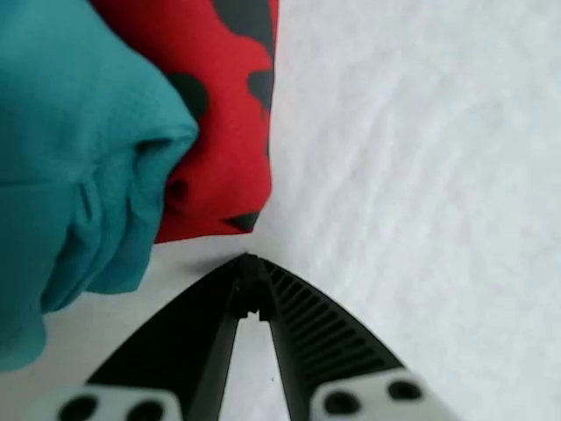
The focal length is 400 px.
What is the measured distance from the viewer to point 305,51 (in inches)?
4.09

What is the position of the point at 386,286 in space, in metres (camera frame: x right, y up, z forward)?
(0.035, -0.025, 0.122)

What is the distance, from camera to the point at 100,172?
7.4 cm

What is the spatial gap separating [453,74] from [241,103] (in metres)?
0.059

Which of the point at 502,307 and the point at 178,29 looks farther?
the point at 502,307

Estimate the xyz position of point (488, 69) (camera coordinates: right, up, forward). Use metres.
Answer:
(0.056, 0.035, 0.103)

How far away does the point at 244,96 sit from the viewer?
0.081 meters

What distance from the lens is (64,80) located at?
0.061m

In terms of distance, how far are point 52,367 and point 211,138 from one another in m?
0.107

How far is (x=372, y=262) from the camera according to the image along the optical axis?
12.0cm

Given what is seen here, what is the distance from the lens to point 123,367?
8.1 centimetres

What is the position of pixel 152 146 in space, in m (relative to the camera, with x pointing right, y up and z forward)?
(-0.023, 0.011, 0.078)

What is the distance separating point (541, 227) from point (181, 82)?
0.347ft

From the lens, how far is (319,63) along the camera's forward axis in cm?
10.5

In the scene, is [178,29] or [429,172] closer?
[178,29]

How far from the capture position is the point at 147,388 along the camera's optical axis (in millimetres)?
74

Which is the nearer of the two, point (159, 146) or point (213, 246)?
point (159, 146)

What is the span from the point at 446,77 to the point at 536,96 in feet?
0.079

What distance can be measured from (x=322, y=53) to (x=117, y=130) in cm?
5.9

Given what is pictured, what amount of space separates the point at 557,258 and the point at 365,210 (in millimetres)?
58

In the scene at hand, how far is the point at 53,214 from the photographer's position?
69mm
